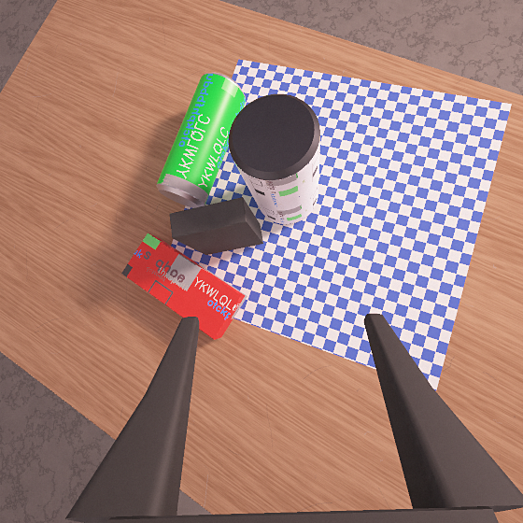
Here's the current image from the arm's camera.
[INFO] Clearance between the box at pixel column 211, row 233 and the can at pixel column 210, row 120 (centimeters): 2.6
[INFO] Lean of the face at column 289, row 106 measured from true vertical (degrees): 90
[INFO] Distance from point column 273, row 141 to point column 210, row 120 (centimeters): 12.5
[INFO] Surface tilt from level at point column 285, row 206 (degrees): 90
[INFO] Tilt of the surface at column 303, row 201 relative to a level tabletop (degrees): 90
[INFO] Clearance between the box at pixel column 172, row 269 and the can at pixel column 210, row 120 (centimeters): 4.5
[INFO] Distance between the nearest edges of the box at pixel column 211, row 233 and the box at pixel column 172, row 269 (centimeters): 1.3
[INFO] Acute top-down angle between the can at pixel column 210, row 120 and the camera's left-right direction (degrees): 69
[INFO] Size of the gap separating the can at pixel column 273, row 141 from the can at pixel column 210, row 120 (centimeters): 4.3
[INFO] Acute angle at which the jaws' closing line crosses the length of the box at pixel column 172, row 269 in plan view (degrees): 34
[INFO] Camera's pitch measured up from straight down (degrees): 13
